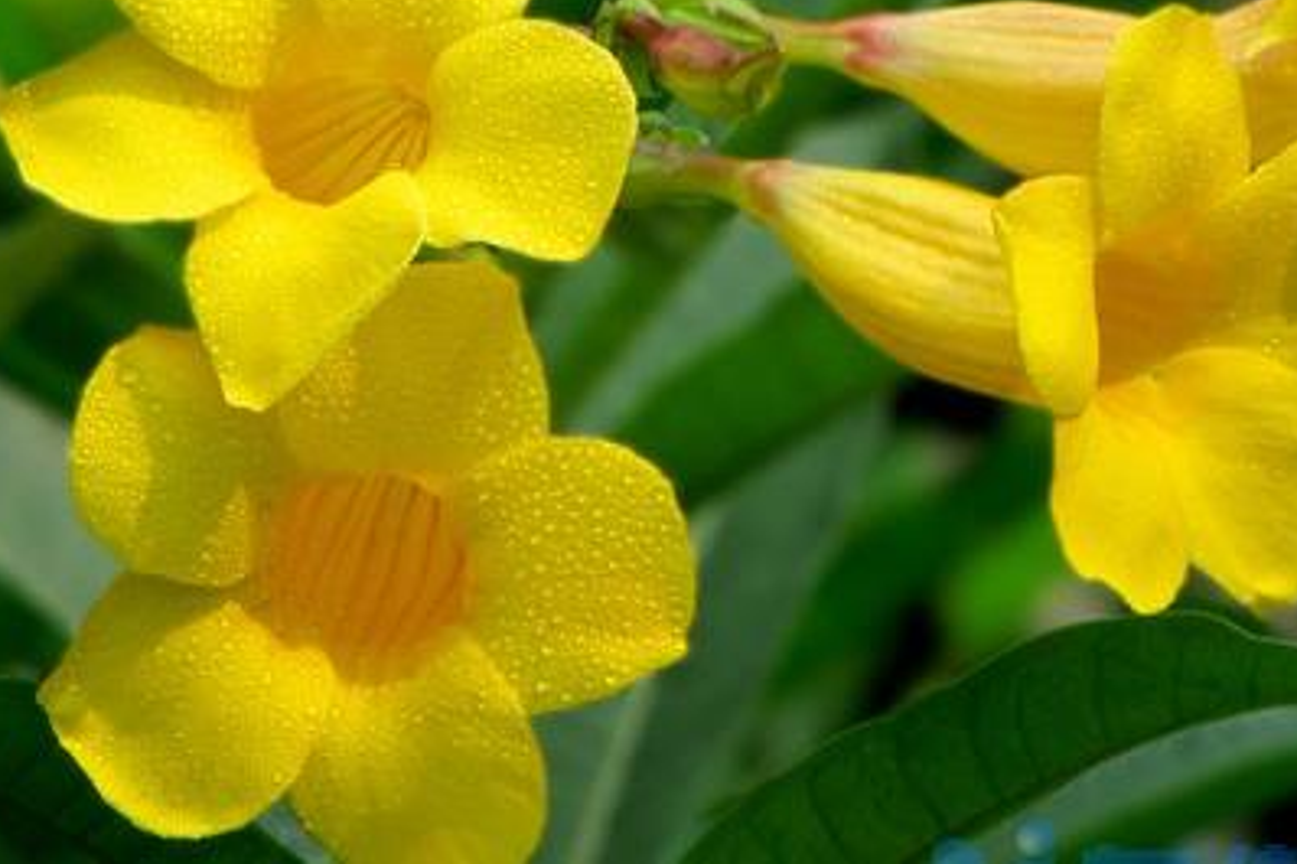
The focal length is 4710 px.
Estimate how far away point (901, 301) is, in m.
0.43
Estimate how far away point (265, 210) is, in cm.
40.6
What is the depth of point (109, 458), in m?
0.41
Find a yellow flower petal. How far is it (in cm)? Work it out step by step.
Pixel: (184, 709)
Endpoints: (66, 656), (304, 761)
Span in the image = √((304 − 66)² + (761 − 656)²) = 260 px
Actual span ≈ 2.3 cm
Distance from the camera = focal length × actual span ÷ span in the image = 4710 × 2.3 ÷ 260 = 41.7 cm
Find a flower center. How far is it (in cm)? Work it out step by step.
Pixel: (363, 572)
Endpoints: (268, 546), (464, 601)
Span in the image = √((464 − 268)² + (601 − 546)²) = 204 px
Actual span ≈ 1.8 cm
Distance from the camera = focal length × actual span ÷ span in the image = 4710 × 1.8 ÷ 204 = 41.6 cm
